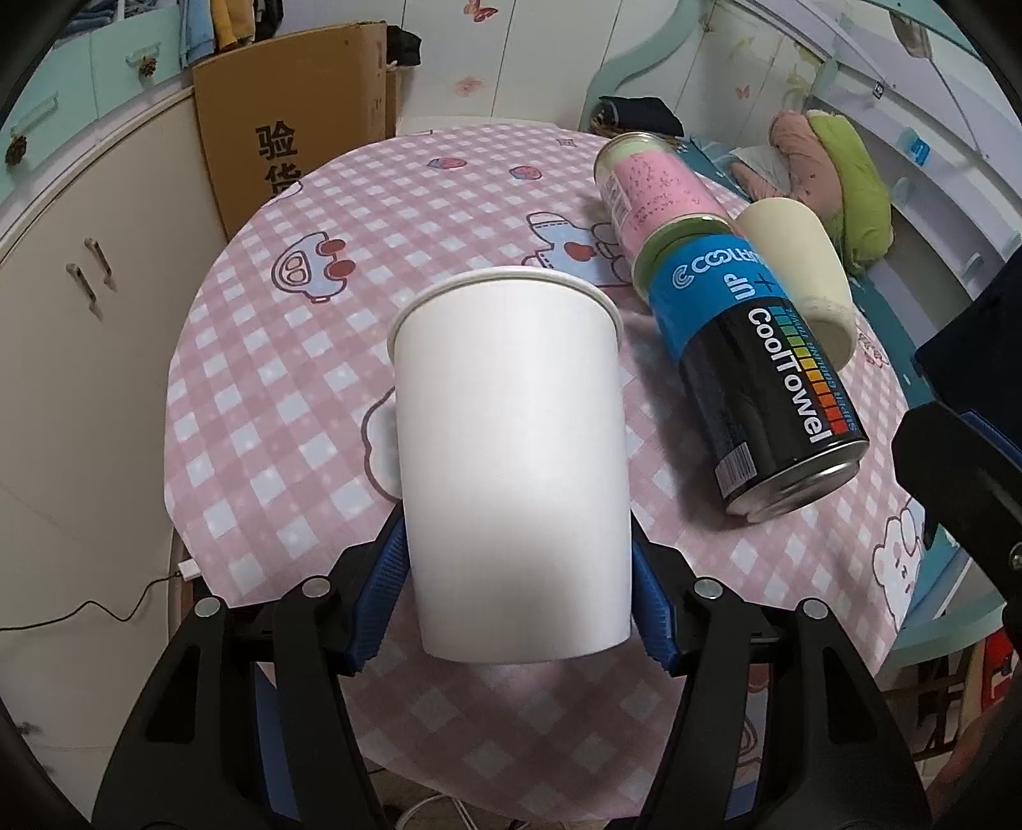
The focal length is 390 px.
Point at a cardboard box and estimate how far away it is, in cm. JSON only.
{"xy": [257, 131], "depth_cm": 58.7}
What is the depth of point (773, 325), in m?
0.116
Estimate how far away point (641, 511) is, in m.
0.139
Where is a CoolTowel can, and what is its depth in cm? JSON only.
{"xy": [785, 433], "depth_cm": 10.1}
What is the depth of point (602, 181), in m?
0.227
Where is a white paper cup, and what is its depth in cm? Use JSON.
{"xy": [512, 453], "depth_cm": 7.9}
